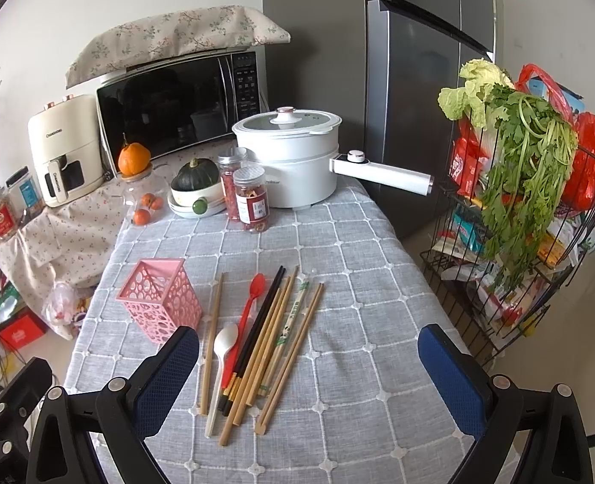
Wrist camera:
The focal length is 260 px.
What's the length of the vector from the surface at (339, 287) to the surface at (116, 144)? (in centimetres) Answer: 62.3 cm
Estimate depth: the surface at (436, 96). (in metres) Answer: 0.637 m
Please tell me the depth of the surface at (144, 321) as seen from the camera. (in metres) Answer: 0.283 m
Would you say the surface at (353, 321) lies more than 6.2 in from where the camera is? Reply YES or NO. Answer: YES
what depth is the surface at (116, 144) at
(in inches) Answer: 20.3 in
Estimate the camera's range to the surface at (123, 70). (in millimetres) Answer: 421 mm
